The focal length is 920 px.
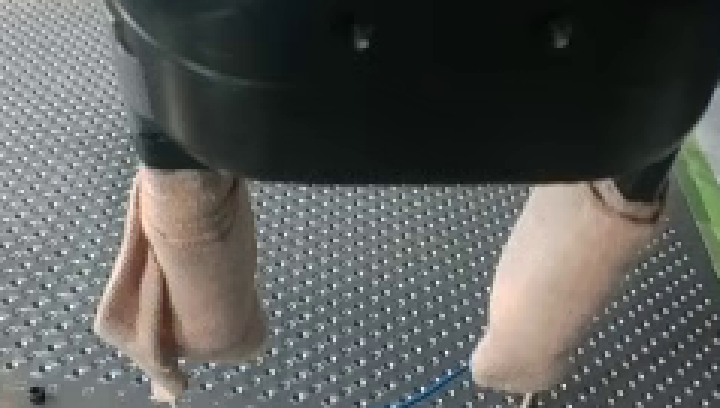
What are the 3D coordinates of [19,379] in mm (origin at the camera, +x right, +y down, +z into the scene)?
(-208, 107, 551)

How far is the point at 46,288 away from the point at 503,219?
386 millimetres

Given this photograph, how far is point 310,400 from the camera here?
0.577m

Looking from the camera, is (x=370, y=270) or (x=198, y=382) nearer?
(x=198, y=382)

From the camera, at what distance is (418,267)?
72.1 centimetres

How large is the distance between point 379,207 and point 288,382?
23.7cm

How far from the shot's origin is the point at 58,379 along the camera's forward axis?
557mm

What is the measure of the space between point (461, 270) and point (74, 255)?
0.295 meters

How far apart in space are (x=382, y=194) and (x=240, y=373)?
263 mm

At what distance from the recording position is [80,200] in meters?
0.720

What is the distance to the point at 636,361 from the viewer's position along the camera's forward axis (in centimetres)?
66.5

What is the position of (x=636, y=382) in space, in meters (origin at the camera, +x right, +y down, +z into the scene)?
(0.194, 0.125, 0.645)

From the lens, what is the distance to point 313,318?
25.48 inches

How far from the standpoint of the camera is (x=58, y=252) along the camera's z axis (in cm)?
66.2

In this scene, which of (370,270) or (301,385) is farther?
(370,270)

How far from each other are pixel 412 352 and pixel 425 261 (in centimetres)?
11.1

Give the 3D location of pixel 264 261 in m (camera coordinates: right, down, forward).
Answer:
(-0.072, 0.044, 0.693)

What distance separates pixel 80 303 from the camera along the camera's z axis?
61.9 cm

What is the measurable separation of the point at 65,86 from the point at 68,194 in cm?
19.0

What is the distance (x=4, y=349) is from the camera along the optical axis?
571mm
